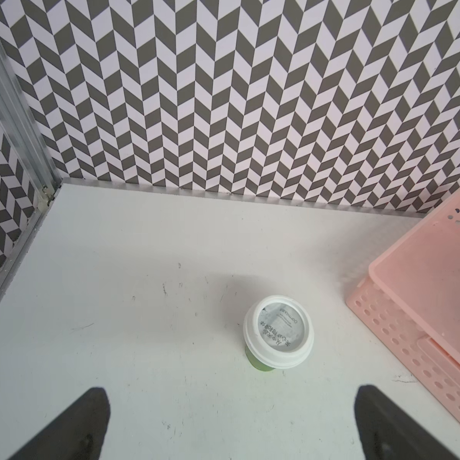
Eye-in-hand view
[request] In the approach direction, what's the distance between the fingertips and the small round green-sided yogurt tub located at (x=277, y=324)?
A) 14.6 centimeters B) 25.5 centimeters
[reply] A
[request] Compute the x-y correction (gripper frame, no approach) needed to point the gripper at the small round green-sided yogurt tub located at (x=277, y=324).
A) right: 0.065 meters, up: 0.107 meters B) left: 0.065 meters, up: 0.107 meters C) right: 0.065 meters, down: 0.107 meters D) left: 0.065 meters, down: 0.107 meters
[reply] C
